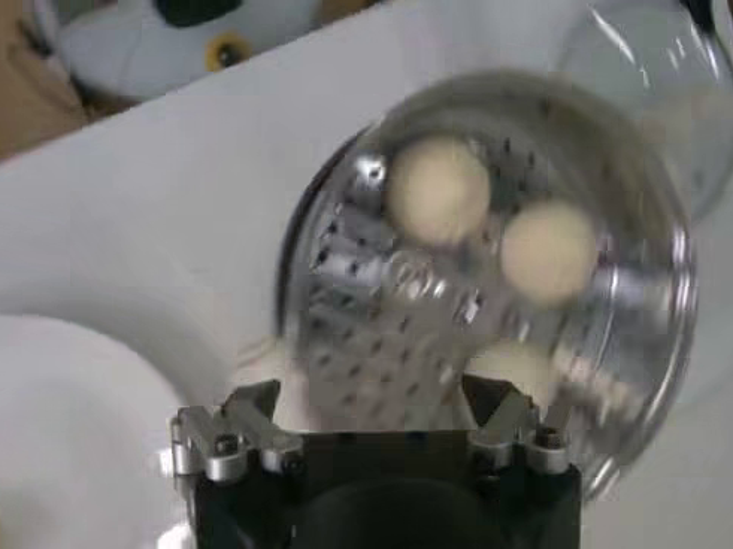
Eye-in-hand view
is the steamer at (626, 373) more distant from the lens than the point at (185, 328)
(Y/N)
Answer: N
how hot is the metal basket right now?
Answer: Can't tell the basket's temperature from a photo.
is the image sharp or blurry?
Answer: Blurry, looks like motion blur
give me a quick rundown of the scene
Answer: A shiny metal basket with holes in its base sits on a white surface, with pale round bun-like items in it. A black and silver gripper reaches in from the bottom edge. There's a white round dish at the left and a clear glass item at the top right.
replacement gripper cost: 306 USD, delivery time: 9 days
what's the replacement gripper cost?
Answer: 306 USD
